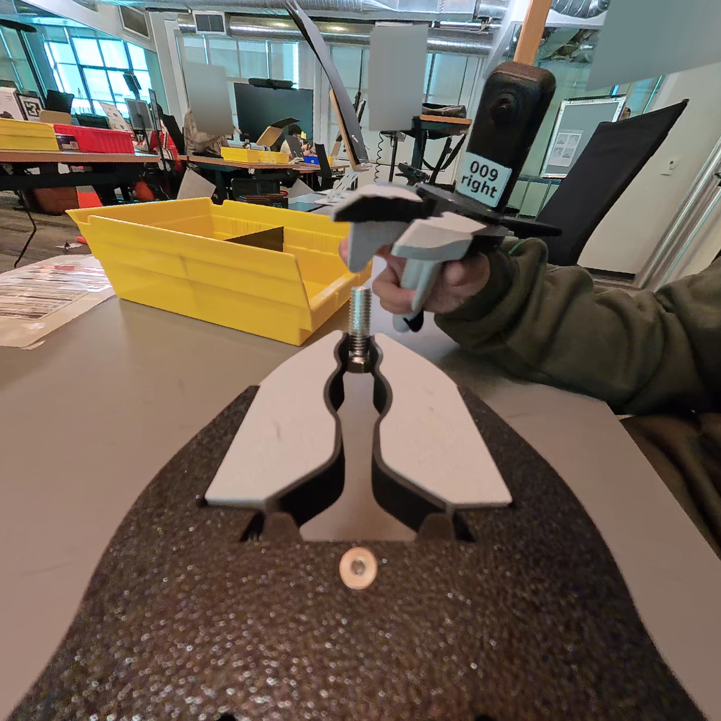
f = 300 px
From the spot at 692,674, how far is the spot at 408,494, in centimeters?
19.0
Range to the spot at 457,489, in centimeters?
6.5
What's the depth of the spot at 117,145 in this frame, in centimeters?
167.8
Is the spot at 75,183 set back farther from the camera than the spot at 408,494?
yes
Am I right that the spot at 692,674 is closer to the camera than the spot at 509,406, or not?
yes
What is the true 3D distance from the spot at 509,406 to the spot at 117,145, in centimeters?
238.3
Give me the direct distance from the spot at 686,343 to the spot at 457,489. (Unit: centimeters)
35.3
